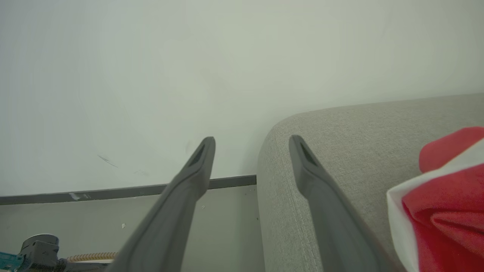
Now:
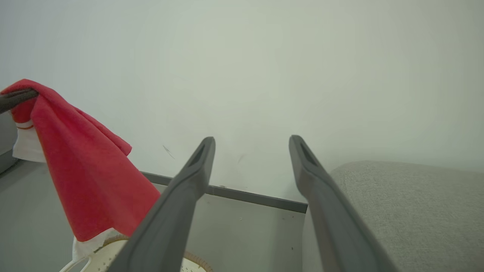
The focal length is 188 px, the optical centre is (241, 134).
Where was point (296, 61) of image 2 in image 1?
[207, 30]
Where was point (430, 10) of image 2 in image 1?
out of view
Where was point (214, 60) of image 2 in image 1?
[121, 46]
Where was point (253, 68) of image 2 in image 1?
[166, 46]
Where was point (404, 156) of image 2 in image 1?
[331, 104]
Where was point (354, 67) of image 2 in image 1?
[262, 27]
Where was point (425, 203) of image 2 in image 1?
[342, 134]
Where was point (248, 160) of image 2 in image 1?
[194, 146]
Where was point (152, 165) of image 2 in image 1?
[95, 181]
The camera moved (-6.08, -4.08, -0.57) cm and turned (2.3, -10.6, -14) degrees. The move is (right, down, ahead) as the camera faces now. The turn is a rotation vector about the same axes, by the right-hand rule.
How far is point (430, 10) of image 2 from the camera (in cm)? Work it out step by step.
Same point in image 1: out of view, so can't triangulate
Depth ≈ 27.8 cm
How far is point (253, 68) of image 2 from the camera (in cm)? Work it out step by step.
Same point in image 1: (166, 46)
Lens distortion: small
Corrected for the turn = (166, 46) rotated by (-2.3, 10.6, 14) degrees = (225, 48)
Shift in x = 225 − 253 = -28 px
Pixels from centre = 225 − 241 = -16 px
Depth = (focal length × move right − pixels from centre × move ahead) / shift = (188 × (-6.08) − (-16) × (-0.57)) / (-28) = (-1143.04 − 9.12) / (-28) = -1152.16 / (-28) = 41.1 cm
